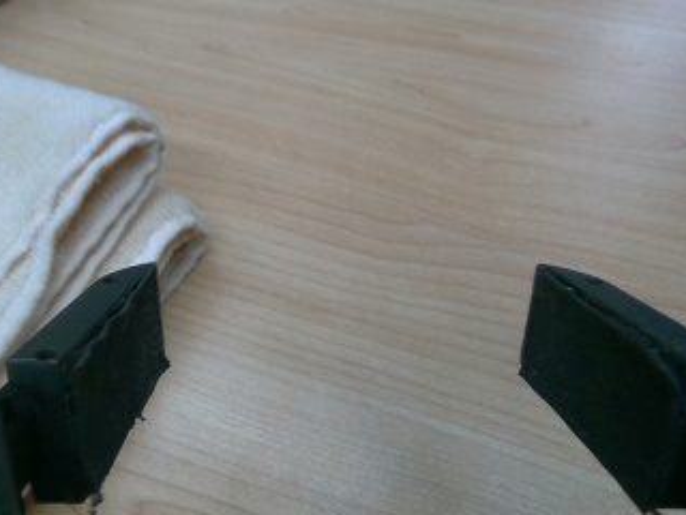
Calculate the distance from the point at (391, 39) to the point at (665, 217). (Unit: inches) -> 6.7 inches
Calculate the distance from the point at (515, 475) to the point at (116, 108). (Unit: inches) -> 6.5 inches
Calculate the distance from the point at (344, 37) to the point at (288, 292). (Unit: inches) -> 7.1 inches
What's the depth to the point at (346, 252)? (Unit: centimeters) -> 18.2 centimeters
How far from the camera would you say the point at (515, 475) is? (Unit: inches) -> 5.4 inches
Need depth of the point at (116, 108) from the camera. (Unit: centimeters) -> 14.3 centimeters
